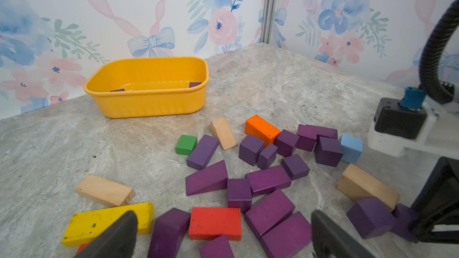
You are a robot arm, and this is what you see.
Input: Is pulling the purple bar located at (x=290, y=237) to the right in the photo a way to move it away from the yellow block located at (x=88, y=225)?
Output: yes
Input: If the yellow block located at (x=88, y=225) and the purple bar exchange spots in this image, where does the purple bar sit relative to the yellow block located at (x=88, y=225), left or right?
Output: left
